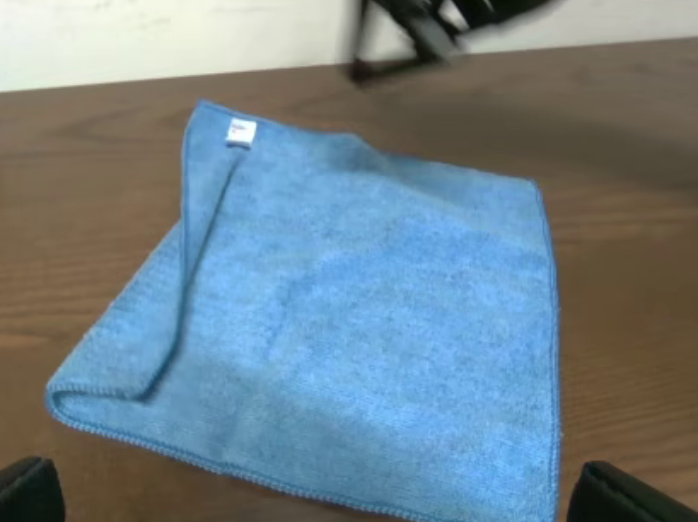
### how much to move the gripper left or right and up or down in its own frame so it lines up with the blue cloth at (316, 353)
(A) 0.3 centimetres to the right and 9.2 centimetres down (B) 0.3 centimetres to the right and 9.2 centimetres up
A

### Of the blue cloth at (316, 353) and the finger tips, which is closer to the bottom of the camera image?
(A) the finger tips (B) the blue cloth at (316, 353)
A

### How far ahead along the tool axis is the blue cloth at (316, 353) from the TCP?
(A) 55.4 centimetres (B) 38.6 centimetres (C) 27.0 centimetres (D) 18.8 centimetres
D

